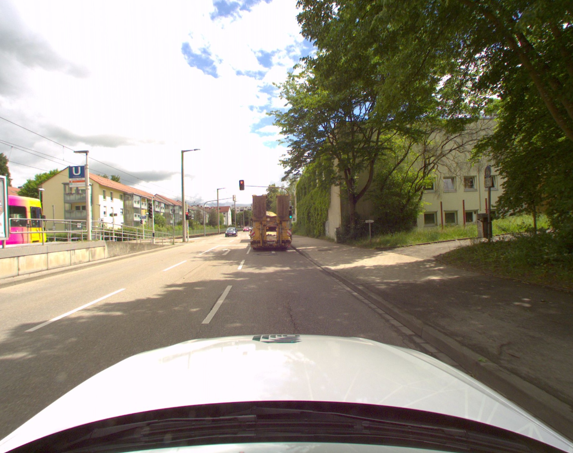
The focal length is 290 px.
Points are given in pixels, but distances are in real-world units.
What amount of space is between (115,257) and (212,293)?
33.3ft

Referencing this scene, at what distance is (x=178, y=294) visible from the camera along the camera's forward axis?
262 inches

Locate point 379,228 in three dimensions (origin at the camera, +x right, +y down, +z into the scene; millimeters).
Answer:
(5935, 97, 18953)

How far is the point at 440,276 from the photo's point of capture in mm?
7493

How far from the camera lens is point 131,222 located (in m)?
54.0

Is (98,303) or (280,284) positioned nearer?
(98,303)

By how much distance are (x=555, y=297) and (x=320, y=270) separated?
5.95 meters

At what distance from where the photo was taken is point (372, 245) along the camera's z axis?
51.6 feet

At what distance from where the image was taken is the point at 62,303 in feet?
19.3

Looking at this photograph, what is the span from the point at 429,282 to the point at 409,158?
54.4 ft

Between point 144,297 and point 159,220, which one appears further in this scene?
point 159,220

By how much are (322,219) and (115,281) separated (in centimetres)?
2103

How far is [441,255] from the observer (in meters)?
10.2

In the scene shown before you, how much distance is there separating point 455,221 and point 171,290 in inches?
828

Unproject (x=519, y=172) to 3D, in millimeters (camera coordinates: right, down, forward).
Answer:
(6711, -1555, 8742)

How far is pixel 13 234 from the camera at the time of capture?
27.8 ft

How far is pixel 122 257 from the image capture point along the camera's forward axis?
1388cm

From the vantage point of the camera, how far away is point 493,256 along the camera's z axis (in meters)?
8.54

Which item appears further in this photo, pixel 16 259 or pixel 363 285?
pixel 16 259

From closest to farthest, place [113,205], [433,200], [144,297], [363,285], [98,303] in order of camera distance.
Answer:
1. [98,303]
2. [144,297]
3. [363,285]
4. [433,200]
5. [113,205]

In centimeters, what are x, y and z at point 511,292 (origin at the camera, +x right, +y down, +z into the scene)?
(416, 121, 563)

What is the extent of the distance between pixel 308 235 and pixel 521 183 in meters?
25.6

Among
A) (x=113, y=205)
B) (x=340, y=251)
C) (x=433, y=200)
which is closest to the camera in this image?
(x=340, y=251)
